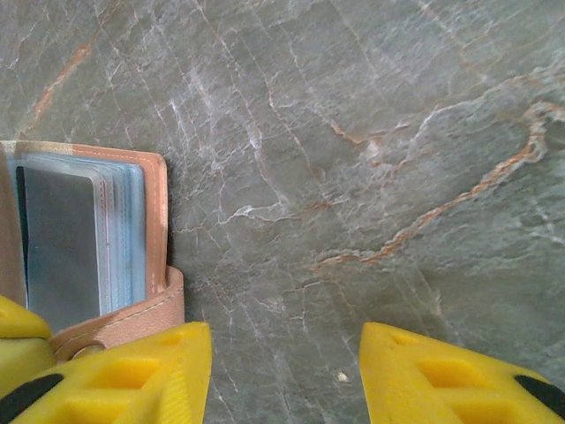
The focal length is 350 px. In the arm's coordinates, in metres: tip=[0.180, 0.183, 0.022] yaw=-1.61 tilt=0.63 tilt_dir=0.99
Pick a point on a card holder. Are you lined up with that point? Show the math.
Card holder: pixel (160, 309)
Where the gripper would land if lowered straight down: (306, 323)
Gap right in the picture ≈ -0.038 m
Gap up in the picture ≈ 0.004 m
Picture right, in the arm's axes = (cos(yaw), sin(yaw)) = (cos(-1.61), sin(-1.61)) = (-0.039, -0.999)
Picture up, in the arm's axes = (-sin(yaw), cos(yaw)) = (0.999, -0.039)
Move = gap right × picture right + gap up × picture up = -0.038 × (-0.039, -0.999) + 0.004 × (0.999, -0.039) = (0.005, 0.038) m
New position = tip + move = (0.180, 0.183) + (0.005, 0.038) = (0.185, 0.221) m
Length of the move = √(0.005² + 0.038²) = 0.038 m
Lined up (within 0.02 m)? 0.038 ≥ 0.02, so no
